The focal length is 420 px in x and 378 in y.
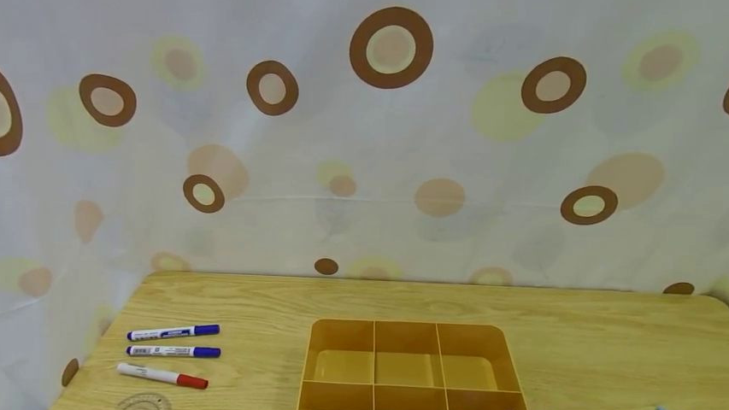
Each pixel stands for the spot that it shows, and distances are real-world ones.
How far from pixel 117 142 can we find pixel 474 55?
1.599 ft

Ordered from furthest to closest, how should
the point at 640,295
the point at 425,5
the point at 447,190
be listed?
the point at 640,295
the point at 447,190
the point at 425,5

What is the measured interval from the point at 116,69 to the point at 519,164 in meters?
0.556

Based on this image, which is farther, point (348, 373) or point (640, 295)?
point (640, 295)

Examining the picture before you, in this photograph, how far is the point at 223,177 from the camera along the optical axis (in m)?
0.649

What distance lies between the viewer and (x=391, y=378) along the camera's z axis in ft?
1.887

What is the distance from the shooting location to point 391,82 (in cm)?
56.0

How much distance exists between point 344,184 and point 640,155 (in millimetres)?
403

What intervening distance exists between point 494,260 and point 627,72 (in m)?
0.343

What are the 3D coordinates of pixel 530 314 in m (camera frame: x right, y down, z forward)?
(0.265, 0.195, 0.688)

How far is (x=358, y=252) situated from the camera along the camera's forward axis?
739mm

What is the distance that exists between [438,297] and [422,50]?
426 millimetres

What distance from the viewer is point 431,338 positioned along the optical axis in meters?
0.558

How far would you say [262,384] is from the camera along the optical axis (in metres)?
0.570

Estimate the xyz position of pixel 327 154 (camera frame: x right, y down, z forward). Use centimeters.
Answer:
(-5.5, -8.0, 62.4)

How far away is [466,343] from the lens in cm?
55.2

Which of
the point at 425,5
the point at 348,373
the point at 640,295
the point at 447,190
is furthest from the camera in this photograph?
the point at 640,295

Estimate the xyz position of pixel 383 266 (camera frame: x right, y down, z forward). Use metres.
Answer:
(0.032, 0.122, 0.752)

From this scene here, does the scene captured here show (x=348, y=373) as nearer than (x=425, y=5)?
No

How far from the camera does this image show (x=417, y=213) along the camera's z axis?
0.683 meters

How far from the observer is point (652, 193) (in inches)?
25.01

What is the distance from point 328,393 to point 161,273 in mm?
428

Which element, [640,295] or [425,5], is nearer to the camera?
[425,5]
